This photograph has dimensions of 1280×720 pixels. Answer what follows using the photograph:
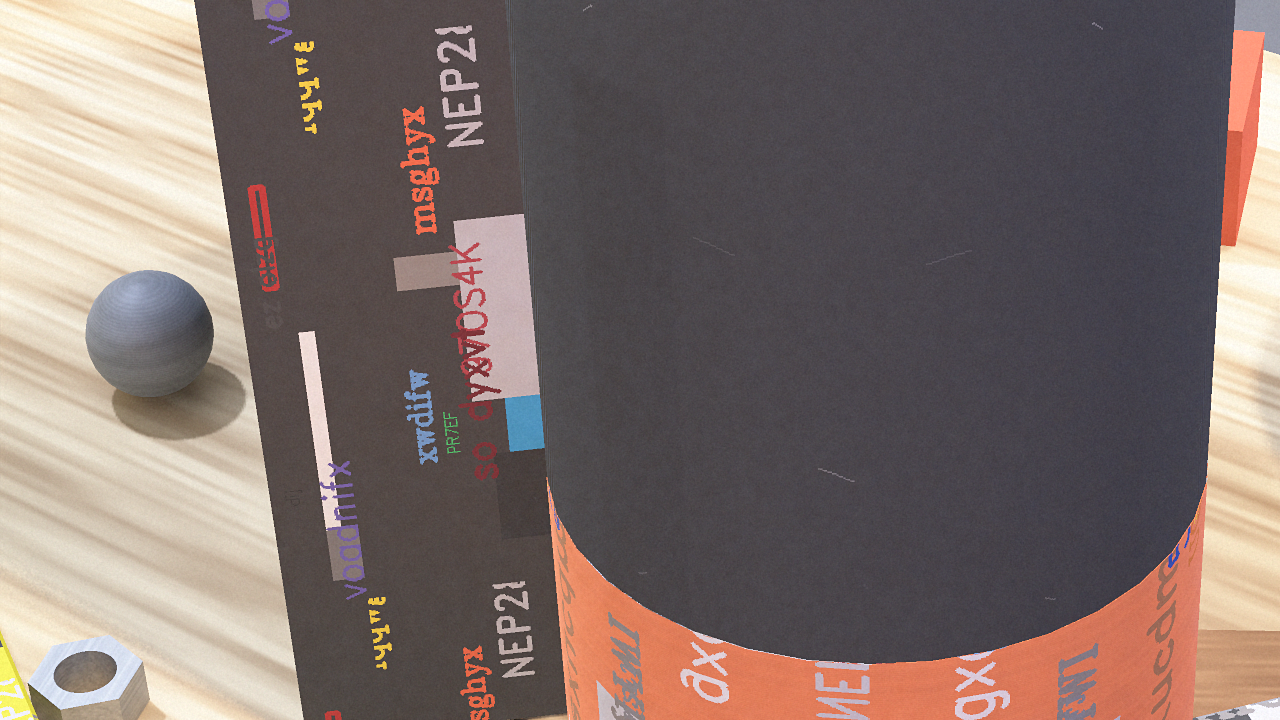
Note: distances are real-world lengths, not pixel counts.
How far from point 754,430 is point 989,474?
0.093 ft

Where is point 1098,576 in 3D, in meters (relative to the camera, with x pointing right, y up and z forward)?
(0.057, -0.027, 0.407)

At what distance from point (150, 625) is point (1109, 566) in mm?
297

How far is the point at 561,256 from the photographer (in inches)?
15.63

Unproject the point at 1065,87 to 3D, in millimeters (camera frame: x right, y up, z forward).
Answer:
(47, 30, 362)

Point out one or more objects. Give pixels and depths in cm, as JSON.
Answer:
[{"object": "ball", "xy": [149, 333], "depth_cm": 70.4}]

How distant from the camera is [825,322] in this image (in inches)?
14.79

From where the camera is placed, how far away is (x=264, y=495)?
69.2 cm

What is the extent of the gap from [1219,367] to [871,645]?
12.73 inches

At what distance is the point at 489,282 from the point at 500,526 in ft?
0.177

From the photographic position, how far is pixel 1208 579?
0.654 m

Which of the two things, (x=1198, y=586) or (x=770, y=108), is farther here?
(x=1198, y=586)

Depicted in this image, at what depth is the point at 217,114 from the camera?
545mm

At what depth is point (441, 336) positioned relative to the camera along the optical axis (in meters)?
0.576

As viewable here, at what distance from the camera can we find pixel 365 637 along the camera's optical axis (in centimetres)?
61.4

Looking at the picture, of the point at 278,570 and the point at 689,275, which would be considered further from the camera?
the point at 278,570

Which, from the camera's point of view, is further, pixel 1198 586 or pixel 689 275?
pixel 1198 586

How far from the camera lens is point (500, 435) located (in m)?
0.590
